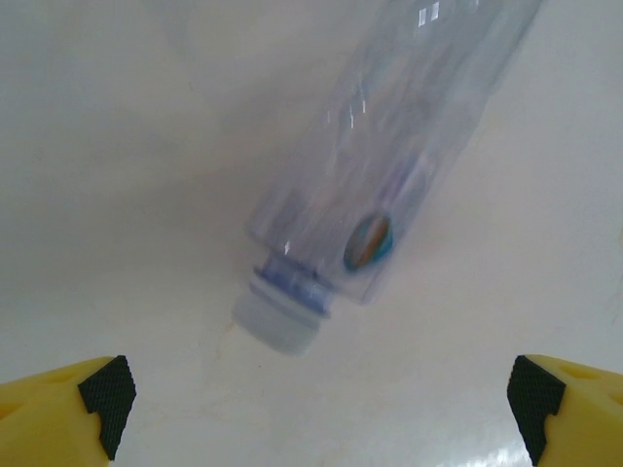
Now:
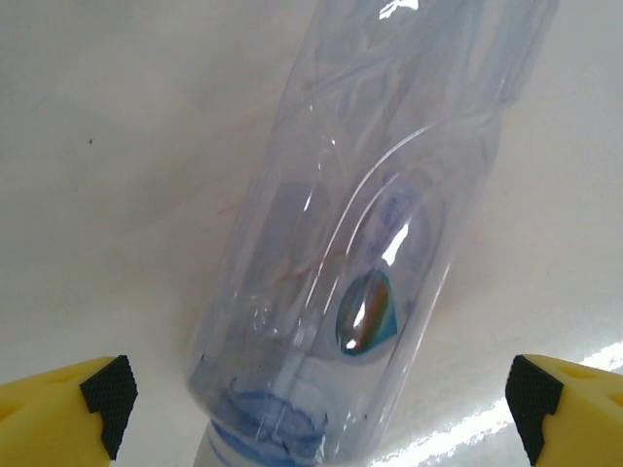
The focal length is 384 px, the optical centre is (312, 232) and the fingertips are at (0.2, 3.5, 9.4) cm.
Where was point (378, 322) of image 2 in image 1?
[377, 249]
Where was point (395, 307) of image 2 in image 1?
[392, 236]
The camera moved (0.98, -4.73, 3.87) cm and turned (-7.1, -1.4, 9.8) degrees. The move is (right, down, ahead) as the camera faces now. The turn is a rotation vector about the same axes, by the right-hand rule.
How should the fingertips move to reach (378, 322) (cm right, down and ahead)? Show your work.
Match in image 1: (377, 249)
Lens distortion: small
Corrected for the turn = (377, 249) rotated by (7.1, 1.4, -9.8) degrees = (385, 189)
Shift in y = 189 - 322 = -133 px
Pixels from centre = 189 - 232 = -43 px
Depth = (focal length * move down - pixels from centre * move ahead) / shift = (384 * (-4.73) - (-43) * 3.87) / (-133) = (-1816.32 - (-166.41)) / (-133) = -1649.91 / (-133) = 12.4 cm
Right of the camera = (x - centre x) * depth / focal length = (378 - 312) * 12.4 / 384 = 2.1 cm
Down from the camera = (y - centre y) * depth / focal length = (322 - 232) * 12.4 / 384 = 2.9 cm
From the fingertips = (right, down, depth) - fingertips = (2.1, 2.9, 12.4) - (0.2, 3.5, 9.4) = (1.9, -0.6, 3.0) cm
Is that point where the fingertips would close? no
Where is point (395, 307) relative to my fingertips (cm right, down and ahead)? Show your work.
Match in image 1: (392, 236)
Lens distortion: small
Corrected for the turn = (392, 236) rotated by (7.1, 1.4, -9.8) degrees = (398, 174)
Shift in y = 174 - 307 = -133 px
Pixels from centre = 174 - 232 = -58 px
Depth = (focal length * move down - pixels from centre * move ahead) / shift = (384 * (-4.73) - (-58) * 3.87) / (-133) = (-1816.32 - (-224.46)) / (-133) = -1591.86 / (-133) = 12.0 cm
Right of the camera = (x - centre x) * depth / focal length = (395 - 312) * 12.0 / 384 = 2.6 cm
Down from the camera = (y - centre y) * depth / focal length = (307 - 232) * 12.0 / 384 = 2.3 cm
From the fingertips = (right, down, depth) - fingertips = (2.6, 2.3, 12.0) - (0.2, 3.5, 9.4) = (2.4, -1.2, 2.6) cm
Is that point where the fingertips would close? no
